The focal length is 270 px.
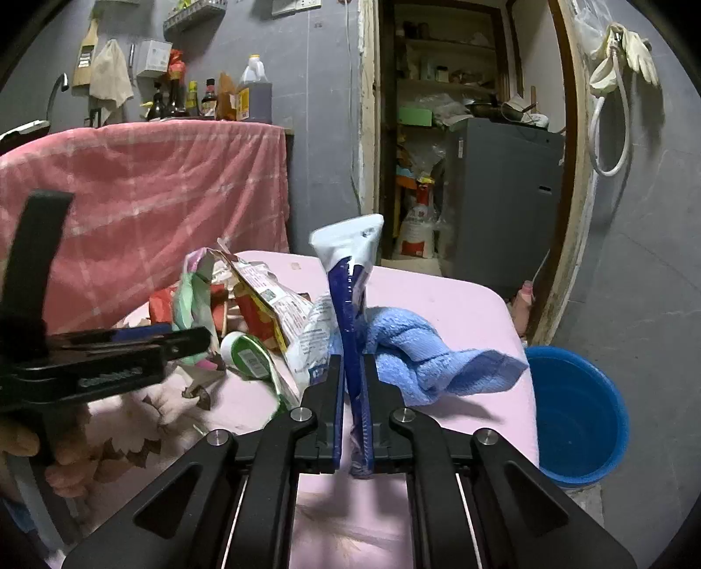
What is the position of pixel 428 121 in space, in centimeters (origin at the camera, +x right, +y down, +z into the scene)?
(54.4, -115.2, 150.3)

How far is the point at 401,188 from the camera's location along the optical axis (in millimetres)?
1583

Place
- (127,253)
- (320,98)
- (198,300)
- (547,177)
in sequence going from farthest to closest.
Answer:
(547,177) → (320,98) → (127,253) → (198,300)

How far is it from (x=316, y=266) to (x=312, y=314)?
231 mm

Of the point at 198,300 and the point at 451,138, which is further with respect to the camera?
the point at 451,138

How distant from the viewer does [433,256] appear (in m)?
1.691

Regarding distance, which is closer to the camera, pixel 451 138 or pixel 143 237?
pixel 143 237

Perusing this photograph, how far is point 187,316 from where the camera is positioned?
0.170 meters

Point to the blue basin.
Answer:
(578, 416)

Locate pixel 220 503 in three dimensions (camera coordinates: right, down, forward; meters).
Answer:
(-0.031, 0.052, 0.045)

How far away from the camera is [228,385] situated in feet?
0.628

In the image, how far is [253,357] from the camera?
18.5 cm

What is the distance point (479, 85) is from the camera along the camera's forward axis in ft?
4.437

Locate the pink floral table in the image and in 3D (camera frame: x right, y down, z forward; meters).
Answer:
(460,302), at (0.139, 0.013, 0.311)

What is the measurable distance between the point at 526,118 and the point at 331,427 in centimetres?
158.4

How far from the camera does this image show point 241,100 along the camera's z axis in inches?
21.78

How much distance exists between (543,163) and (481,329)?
1.098 m

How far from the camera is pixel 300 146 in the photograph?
2.386 feet

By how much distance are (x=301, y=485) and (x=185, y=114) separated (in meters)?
0.919

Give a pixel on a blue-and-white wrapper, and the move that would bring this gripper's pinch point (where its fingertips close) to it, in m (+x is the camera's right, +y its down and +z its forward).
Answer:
(351, 280), offset (0.000, -0.041, -0.011)
